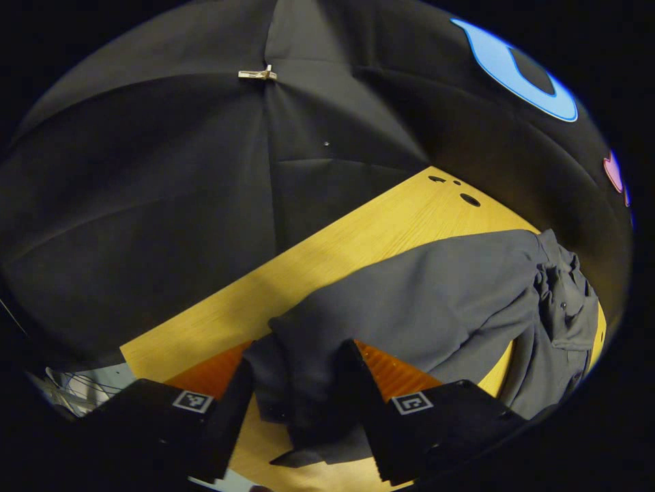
So how far away from us is the spot at column 303, row 254 in this picture in cm? Reply in plain English. The depth is 22.4 centimeters.
dist the spot at column 445, row 217 to the spot at column 421, row 357 in cm? Reply in plain English. 27.8 centimeters or so.
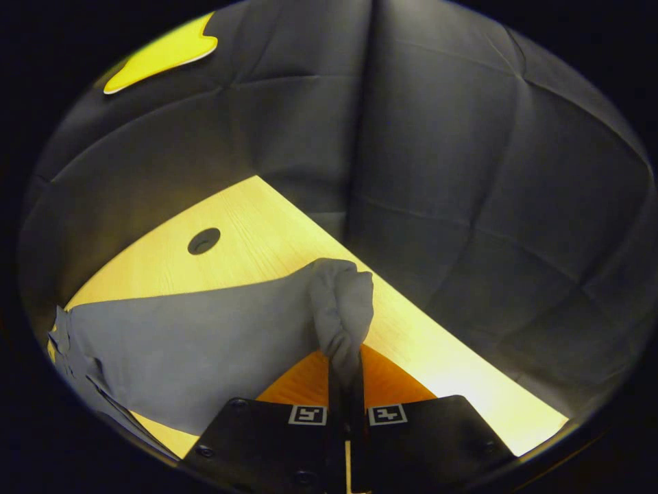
So how far away from us is the spot at column 380, row 148 in this picture in cm? Reply in plain English. The depth is 39.1 centimeters.
dist the spot at column 168, row 217 to the spot at column 349, row 134 in cm? Reply in plain English. 43.2 centimeters or so.
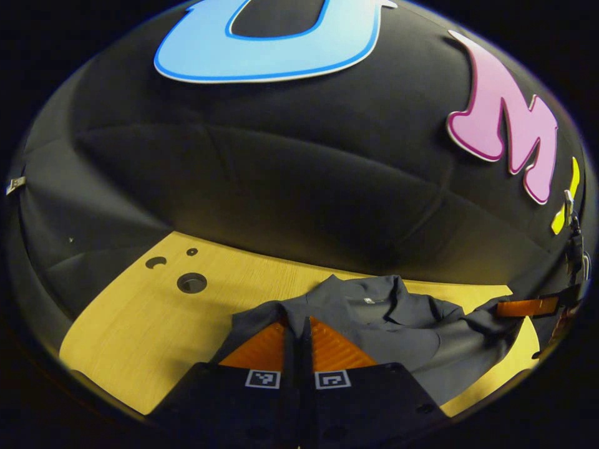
So how far away from us is the spot at column 211, row 234 in this picture in cm? Reply in plain English. The depth is 36.6 centimeters.
dist the spot at column 150, row 137 to the spot at column 414, row 193 in cm? Reply in plain English. 40.5 centimeters or so.
